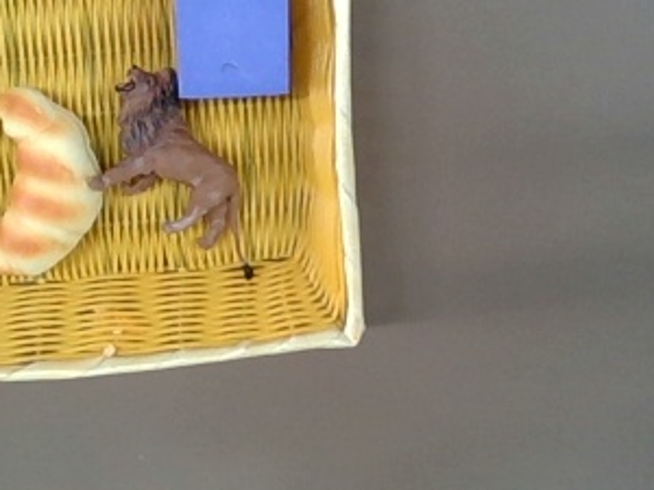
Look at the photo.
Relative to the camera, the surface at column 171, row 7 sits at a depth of 0.486 meters.
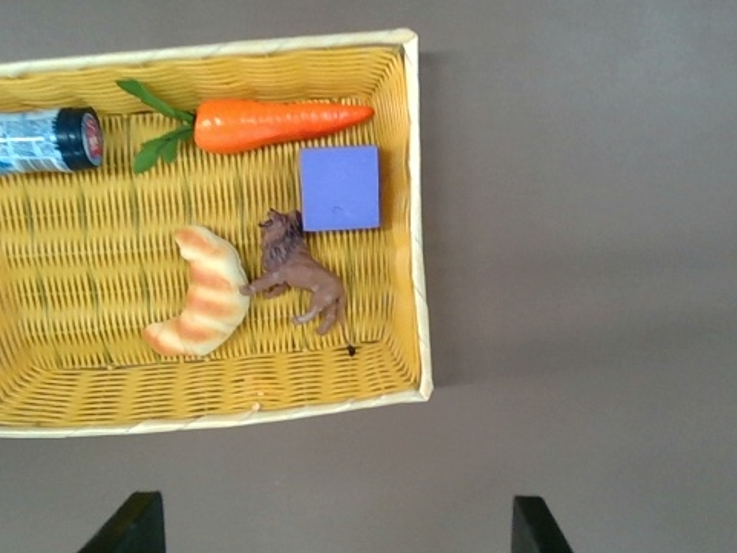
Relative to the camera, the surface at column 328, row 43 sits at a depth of 0.435 meters.
